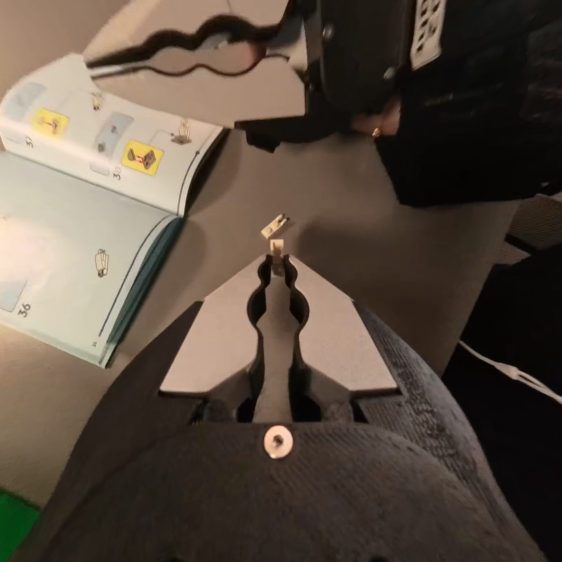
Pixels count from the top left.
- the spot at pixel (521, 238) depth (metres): 0.333
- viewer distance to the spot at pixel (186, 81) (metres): 0.111
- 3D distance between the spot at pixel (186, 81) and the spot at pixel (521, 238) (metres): 0.444
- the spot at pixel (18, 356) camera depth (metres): 0.171
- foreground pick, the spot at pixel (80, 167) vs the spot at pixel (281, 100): spot at pixel (281, 100)
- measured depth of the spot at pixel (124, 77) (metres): 0.106
